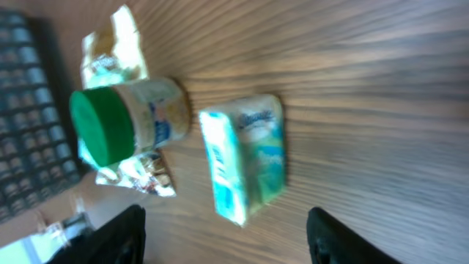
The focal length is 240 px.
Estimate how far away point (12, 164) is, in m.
0.408
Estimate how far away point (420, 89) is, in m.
0.110
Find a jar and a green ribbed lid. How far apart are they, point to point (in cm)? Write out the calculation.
Jar: pixel (130, 116), depth ≈ 18.6 cm
Green ribbed lid: pixel (101, 120), depth ≈ 17.3 cm
Gap in the image plane ≈ 1.6 cm
Depth gap = 18.6 - 17.3 = 1.3 cm
Straight-line distance = √(gap in the image plane² + depth gap²) = √(1.6² + 1.3²) = 2.1 cm
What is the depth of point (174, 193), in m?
0.310
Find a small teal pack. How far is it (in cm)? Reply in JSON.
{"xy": [242, 123], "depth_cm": 13.4}
